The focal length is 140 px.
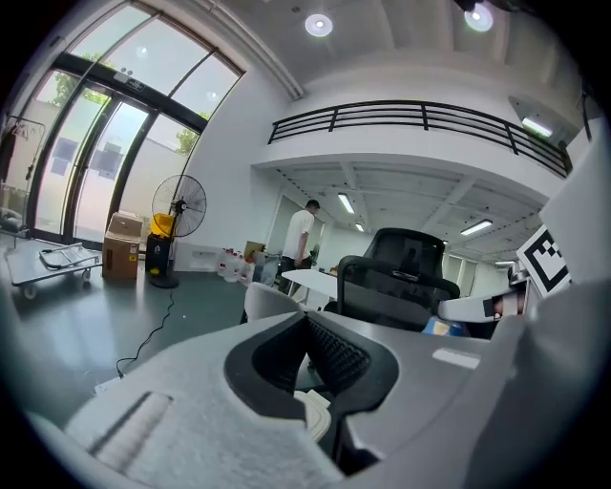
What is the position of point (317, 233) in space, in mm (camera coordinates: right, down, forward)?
(545, -388, 6176)

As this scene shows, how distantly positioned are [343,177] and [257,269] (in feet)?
9.35

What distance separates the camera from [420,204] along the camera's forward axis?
9.466ft

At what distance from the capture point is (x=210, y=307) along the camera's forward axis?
1.46 meters

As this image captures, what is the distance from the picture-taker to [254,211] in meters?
3.30

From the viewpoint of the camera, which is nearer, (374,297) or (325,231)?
(374,297)

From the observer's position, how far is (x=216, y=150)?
2168 mm

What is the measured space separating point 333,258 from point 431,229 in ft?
12.76

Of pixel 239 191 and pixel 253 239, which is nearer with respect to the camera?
pixel 239 191

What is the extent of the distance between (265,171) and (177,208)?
2.36 metres

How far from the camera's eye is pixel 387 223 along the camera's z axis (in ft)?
16.57

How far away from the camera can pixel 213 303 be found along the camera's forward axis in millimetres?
1560

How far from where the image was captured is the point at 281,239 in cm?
440.1

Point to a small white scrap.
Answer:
[311, 409]

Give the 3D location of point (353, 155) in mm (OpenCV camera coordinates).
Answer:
(679, -1214, 1769)

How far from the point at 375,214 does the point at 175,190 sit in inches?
211.55

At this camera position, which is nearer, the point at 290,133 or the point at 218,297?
the point at 218,297

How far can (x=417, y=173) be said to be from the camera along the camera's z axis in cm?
193.6
